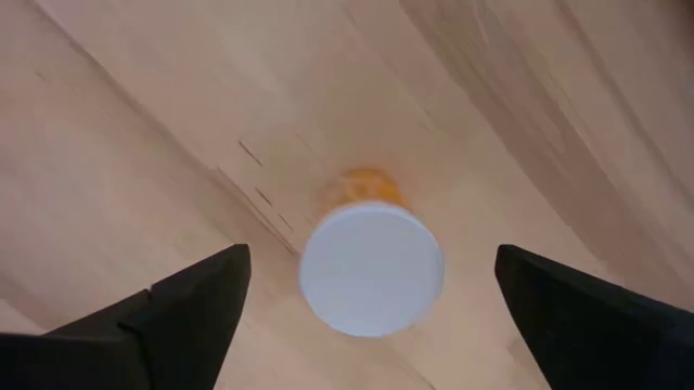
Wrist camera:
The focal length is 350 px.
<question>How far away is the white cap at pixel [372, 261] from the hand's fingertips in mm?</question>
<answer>The white cap at pixel [372, 261] is 5 mm away.</answer>
